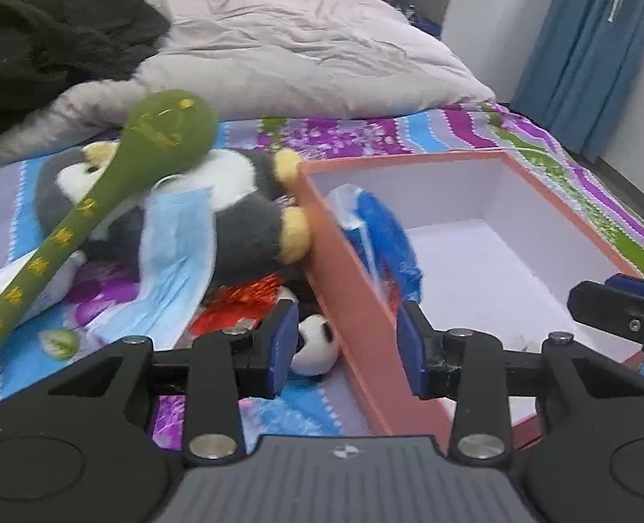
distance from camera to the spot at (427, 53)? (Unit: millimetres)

Somewhere near 1088 millimetres.

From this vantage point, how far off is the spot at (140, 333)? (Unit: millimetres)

Looks like 364 millimetres.

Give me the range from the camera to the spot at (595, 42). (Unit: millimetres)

That's 1778 millimetres.

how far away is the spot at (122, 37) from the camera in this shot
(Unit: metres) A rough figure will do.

It's about 0.75 metres away.

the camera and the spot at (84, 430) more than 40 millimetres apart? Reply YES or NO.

YES

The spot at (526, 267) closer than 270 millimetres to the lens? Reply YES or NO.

NO

